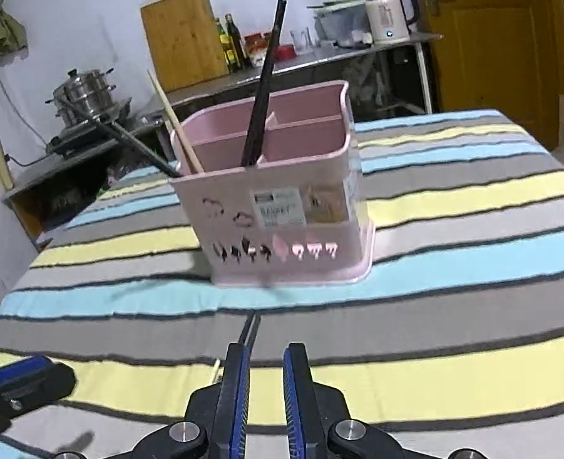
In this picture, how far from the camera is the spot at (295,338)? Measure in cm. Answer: 26.9cm.
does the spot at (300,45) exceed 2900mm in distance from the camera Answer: No.
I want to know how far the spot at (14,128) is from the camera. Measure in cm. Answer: 139.9cm.
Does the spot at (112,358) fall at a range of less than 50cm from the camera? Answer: Yes.
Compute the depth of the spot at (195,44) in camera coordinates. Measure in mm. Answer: 1522mm.
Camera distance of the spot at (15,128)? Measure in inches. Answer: 55.7in.
